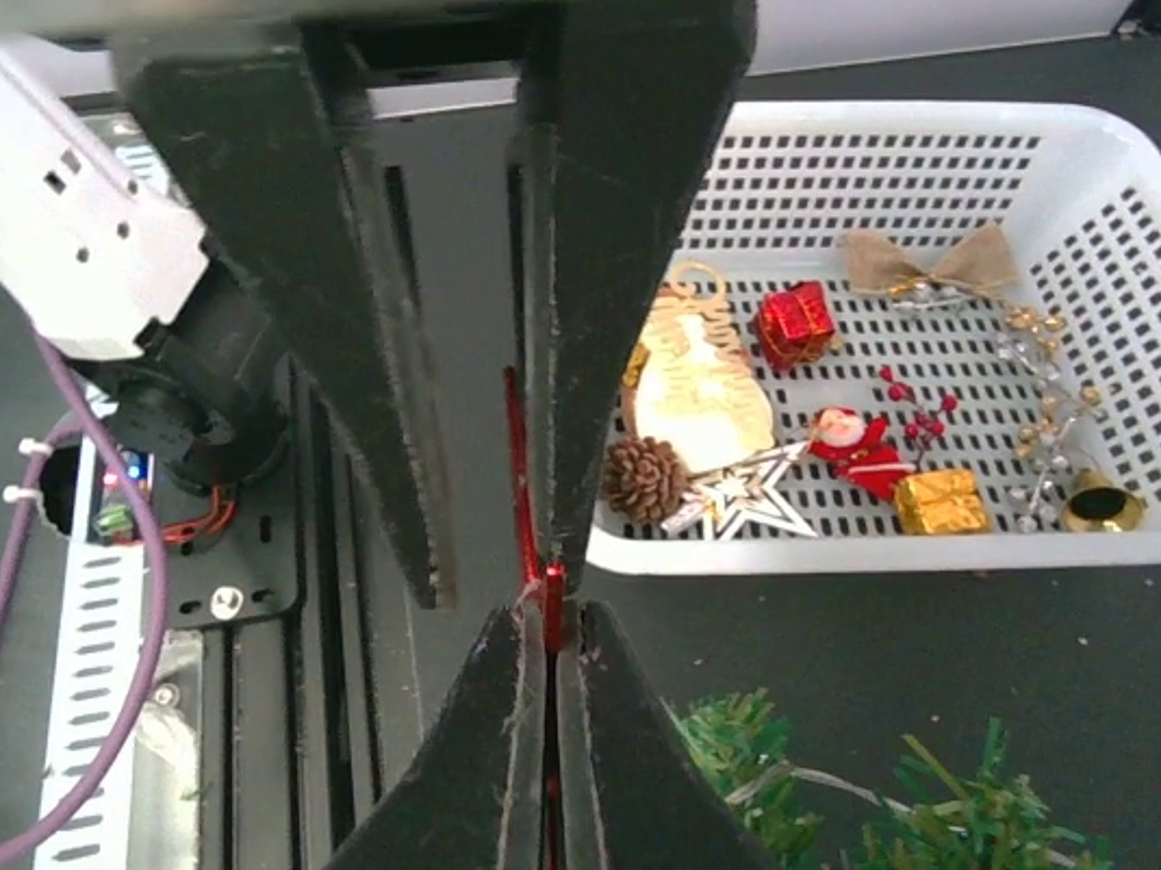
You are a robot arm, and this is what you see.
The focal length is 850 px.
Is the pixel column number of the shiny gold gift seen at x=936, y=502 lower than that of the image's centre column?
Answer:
No.
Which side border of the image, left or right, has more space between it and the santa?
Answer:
Left.
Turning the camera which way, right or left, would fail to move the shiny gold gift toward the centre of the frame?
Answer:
Left.
